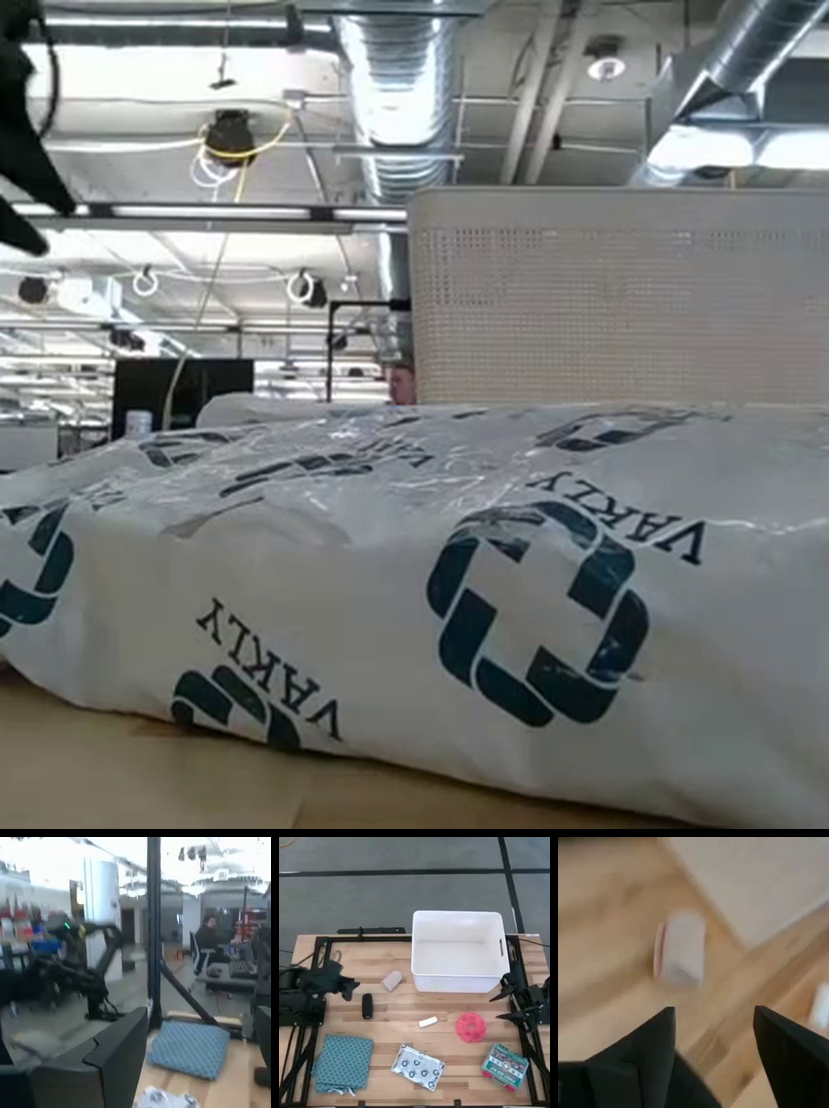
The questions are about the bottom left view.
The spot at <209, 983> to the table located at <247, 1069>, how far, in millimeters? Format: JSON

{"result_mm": 743}

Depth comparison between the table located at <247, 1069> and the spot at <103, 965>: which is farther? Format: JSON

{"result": "spot at <103, 965>"}

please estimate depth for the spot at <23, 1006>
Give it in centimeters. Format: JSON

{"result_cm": 399.3}

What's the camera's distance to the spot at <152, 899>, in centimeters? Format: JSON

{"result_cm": 79.2}

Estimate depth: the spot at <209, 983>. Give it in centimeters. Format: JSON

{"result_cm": 129.6}

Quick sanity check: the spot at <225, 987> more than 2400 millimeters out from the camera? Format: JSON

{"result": false}

